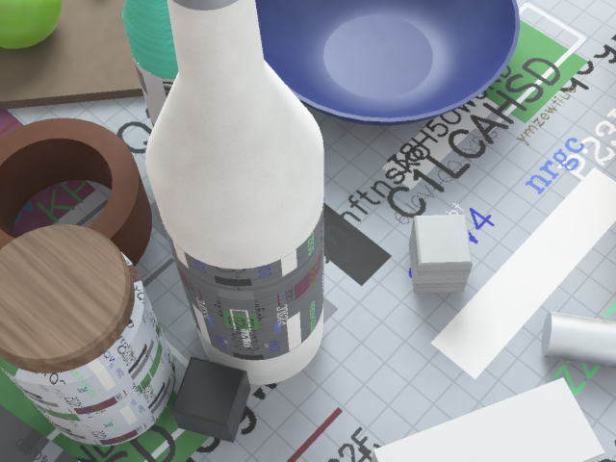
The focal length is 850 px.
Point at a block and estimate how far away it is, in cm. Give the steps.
Position in the image: (440, 253)
Opposite edges: (439, 216), (442, 292)
Apparent size = √((442 − 439)² + (292 − 216)²) = 76 px
Physical size ≈ 4.9 cm
Depth = focal length × physical size / apparent size = 850 × 4.9 / 76 = 54.8 cm
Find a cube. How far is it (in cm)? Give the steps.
Position in the image: (212, 399)
Opposite edges: (200, 433), (221, 365)
Apparent size = √((221 − 200)² + (433 − 365)²) = 71 px
Physical size ≈ 4.2 cm
Depth = focal length × physical size / apparent size = 850 × 4.2 / 71 = 50.3 cm
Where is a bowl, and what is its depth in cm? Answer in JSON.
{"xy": [387, 54], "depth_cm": 62.4}
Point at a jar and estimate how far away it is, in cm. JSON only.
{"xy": [82, 335], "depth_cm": 38.2}
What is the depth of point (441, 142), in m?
0.589
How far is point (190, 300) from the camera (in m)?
0.442
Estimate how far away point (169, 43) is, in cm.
44.9
